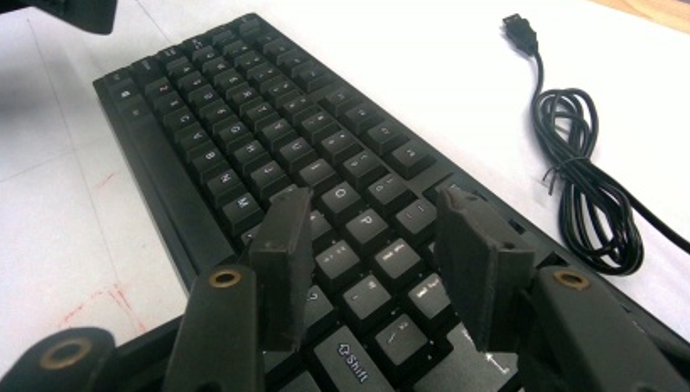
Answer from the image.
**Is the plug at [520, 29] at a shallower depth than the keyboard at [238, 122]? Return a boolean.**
False

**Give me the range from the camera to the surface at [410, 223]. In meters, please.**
Approximately 0.150 meters

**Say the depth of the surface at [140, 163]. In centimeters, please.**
Approximately 19.4 centimeters

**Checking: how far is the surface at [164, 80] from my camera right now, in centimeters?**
Approximately 23.0 centimeters

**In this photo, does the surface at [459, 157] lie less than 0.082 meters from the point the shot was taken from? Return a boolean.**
False

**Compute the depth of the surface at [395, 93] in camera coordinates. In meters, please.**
Approximately 0.238 meters

